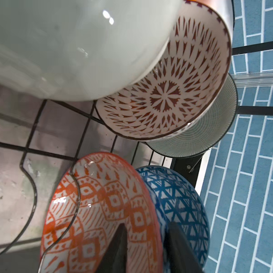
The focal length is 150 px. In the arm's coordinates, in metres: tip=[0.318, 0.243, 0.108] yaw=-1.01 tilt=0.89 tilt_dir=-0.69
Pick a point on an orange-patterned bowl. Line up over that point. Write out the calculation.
Orange-patterned bowl: at (93, 207)
Going straight down, the gripper lands at: (93, 193)
Gap right in the image: about -0.001 m
Gap up in the image: about -0.013 m
Image right, in the arm's axes = (cos(yaw), sin(yaw)) = (cos(-1.01), sin(-1.01)) = (0.532, -0.847)
Image up, in the arm's axes = (-sin(yaw), cos(yaw)) = (0.847, 0.532)
Move = gap right * image right + gap up * image up = -0.001 * (0.532, -0.847) + (-0.013) * (0.847, 0.532) = (-0.012, -0.006) m
Goal = tip + move = (0.318, 0.243) + (-0.012, -0.006) = (0.306, 0.237) m
Length of the move = sqrt((-0.012)^2 + (-0.006)^2) = 0.013 m
Already lined up (within 0.02 m)? 0.013 < 0.02, so yes
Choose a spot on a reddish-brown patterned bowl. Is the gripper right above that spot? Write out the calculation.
Reddish-brown patterned bowl: at (167, 95)
Going straight down, the gripper lands at: (93, 193)
Gap right in the image: about 0.080 m
Gap up in the image: about 0.080 m
Image right, in the arm's axes = (cos(yaw), sin(yaw)) = (cos(-1.01), sin(-1.01)) = (0.532, -0.847)
Image up, in the arm's axes = (-sin(yaw), cos(yaw)) = (0.847, 0.532)
Move = gap right * image right + gap up * image up = 0.080 * (0.532, -0.847) + 0.080 * (0.847, 0.532) = (0.110, -0.025) m
Goal = tip + move = (0.318, 0.243) + (0.110, -0.025) = (0.428, 0.218) m
Length of the move = sqrt(0.110^2 + (-0.025)^2) = 0.113 m
Lined up (within 0.02 m)? 0.113 >= 0.02, so no
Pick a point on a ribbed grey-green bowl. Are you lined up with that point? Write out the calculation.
Ribbed grey-green bowl: at (202, 132)
Going straight down, the gripper lands at: (93, 193)
Gap right in the image: about 0.111 m
Gap up in the image: about 0.043 m
Image right, in the arm's axes = (cos(yaw), sin(yaw)) = (cos(-1.01), sin(-1.01)) = (0.532, -0.847)
Image up, in the arm's axes = (-sin(yaw), cos(yaw)) = (0.847, 0.532)
Move = gap right * image right + gap up * image up = 0.111 * (0.532, -0.847) + 0.043 * (0.847, 0.532) = (0.095, -0.071) m
Goal = tip + move = (0.318, 0.243) + (0.095, -0.071) = (0.413, 0.172) m
Length of the move = sqrt(0.095^2 + (-0.071)^2) = 0.119 m
Lined up (within 0.02 m)? 0.119 >= 0.02, so no
